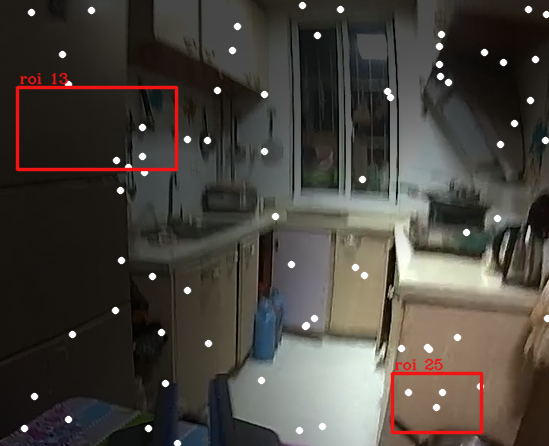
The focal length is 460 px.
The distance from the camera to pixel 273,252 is 2.95 m.
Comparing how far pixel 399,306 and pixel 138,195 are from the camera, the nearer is pixel 399,306.
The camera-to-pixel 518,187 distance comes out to 1.88 m.
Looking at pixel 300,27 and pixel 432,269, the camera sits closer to pixel 432,269.
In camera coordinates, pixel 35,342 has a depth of 0.88 m.
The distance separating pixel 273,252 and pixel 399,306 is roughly 1.54 m.
